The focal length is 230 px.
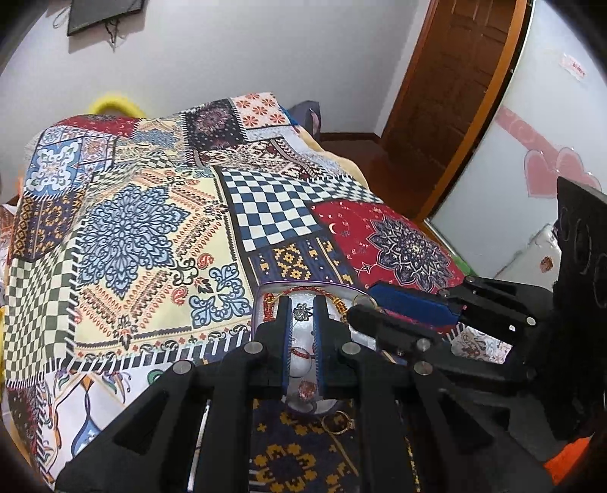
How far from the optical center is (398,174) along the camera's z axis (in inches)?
68.84

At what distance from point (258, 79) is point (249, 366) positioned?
1.443m

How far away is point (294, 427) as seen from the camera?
0.402ft

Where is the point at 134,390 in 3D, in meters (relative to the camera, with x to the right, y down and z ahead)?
(-0.120, 0.103, 0.107)

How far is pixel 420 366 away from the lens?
6.5cm

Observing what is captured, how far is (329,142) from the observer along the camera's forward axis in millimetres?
1765

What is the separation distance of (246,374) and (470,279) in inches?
5.73

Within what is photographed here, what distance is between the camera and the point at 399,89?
1.531 meters

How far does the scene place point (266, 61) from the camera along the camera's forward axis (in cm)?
100.7

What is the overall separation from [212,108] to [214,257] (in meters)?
0.530

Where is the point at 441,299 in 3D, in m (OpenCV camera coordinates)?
(0.080, 0.032, 0.117)

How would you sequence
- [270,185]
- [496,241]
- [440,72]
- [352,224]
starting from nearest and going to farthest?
[352,224] < [270,185] < [496,241] < [440,72]

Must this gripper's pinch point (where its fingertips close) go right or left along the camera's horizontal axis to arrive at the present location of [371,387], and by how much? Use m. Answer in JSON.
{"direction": "right", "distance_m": 0.020}

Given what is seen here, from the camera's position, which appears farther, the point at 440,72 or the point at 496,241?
the point at 440,72

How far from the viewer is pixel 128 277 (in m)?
0.157

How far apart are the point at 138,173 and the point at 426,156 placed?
187.2cm

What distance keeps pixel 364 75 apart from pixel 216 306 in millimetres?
1875

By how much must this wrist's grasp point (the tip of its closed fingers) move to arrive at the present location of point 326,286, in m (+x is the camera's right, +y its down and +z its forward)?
(0.017, -0.003, 0.044)

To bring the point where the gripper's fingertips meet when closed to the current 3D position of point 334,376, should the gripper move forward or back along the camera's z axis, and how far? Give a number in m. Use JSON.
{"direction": "back", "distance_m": 0.062}

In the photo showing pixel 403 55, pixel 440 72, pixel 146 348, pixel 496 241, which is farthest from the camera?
pixel 403 55

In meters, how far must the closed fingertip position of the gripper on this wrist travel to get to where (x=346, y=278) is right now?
0.091

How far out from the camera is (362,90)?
1.499 m

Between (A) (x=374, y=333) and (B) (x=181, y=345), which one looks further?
(B) (x=181, y=345)

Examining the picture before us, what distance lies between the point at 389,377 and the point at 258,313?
0.359ft

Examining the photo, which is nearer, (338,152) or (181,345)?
(181,345)

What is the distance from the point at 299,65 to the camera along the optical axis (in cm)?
111.6

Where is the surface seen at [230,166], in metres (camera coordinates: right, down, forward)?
(-0.136, -0.144, 0.397)
